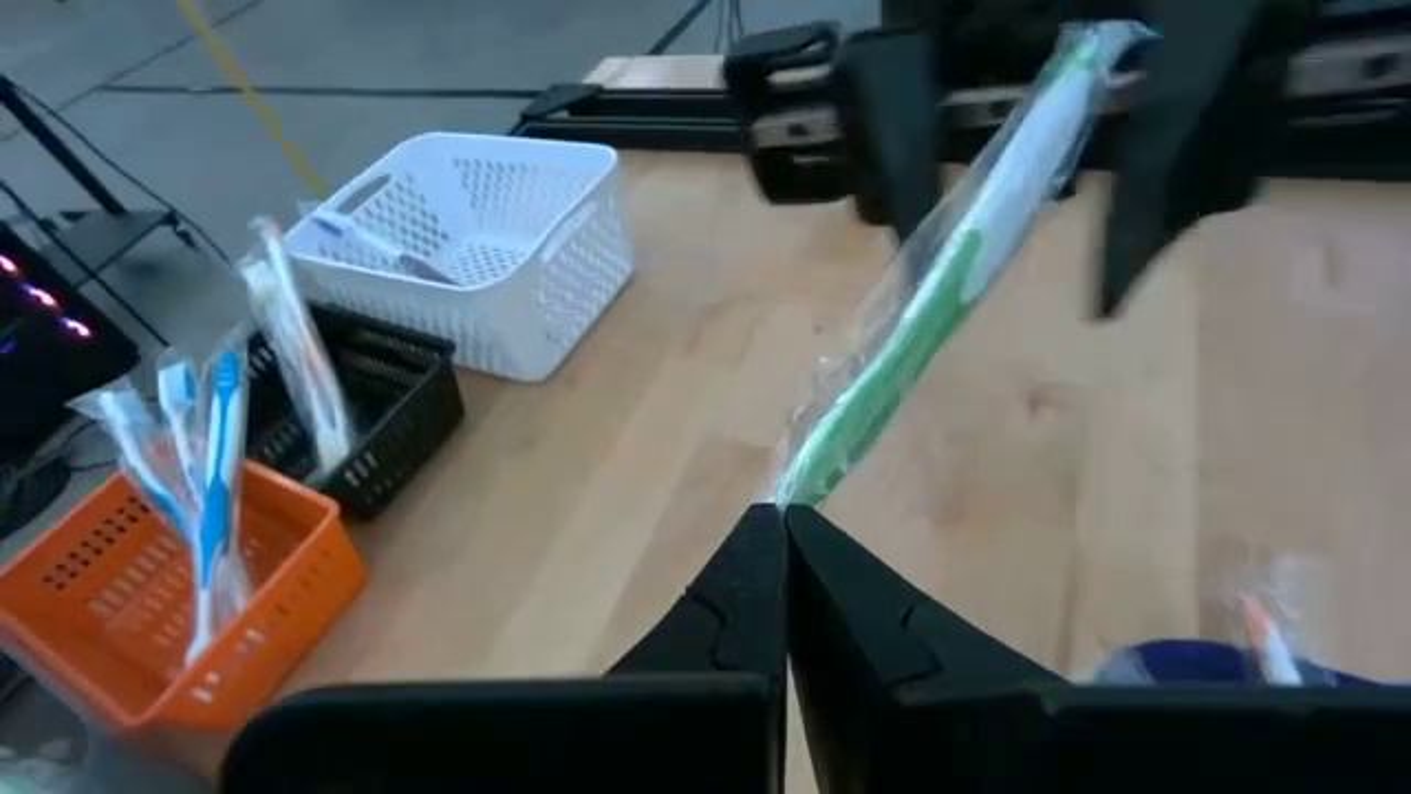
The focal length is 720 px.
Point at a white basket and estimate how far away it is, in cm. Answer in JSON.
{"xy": [497, 206], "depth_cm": 54.0}
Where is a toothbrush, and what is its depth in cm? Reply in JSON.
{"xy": [228, 389], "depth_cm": 37.4}
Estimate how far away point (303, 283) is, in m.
0.449
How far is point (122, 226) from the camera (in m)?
2.474
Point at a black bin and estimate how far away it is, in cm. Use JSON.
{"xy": [393, 371], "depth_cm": 45.4}
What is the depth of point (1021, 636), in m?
0.290
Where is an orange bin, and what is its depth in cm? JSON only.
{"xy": [95, 587], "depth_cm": 37.3}
